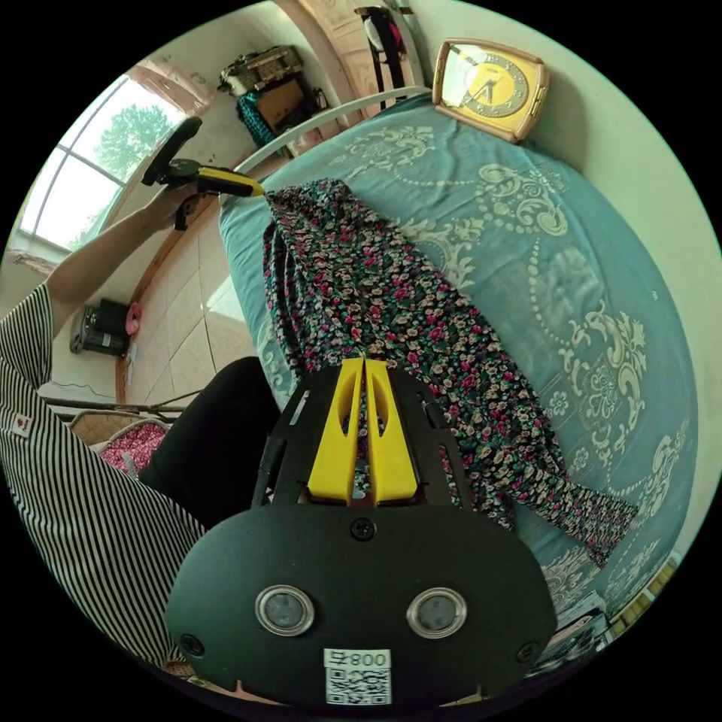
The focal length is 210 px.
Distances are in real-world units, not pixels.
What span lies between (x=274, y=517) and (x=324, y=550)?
16 mm

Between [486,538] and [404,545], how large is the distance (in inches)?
0.93

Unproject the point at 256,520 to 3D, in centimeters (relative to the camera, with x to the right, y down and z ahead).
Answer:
(-2.8, 4.0, 4.3)

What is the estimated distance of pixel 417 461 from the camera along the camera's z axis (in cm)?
6.8

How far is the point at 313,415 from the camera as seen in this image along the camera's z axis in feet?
0.272

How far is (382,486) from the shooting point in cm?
6.1

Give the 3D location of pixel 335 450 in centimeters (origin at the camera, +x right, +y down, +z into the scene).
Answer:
(-0.9, 2.9, 7.0)

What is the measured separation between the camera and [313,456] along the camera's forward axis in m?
0.068

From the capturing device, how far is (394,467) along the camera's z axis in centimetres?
6.6

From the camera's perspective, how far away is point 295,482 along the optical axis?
60 mm

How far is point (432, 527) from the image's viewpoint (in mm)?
44

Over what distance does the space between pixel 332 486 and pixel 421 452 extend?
33 millimetres

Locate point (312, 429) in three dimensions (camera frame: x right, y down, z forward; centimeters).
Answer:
(-1.9, 2.4, 7.7)

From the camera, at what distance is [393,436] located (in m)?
0.076

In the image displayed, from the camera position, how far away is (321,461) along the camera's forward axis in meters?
0.067
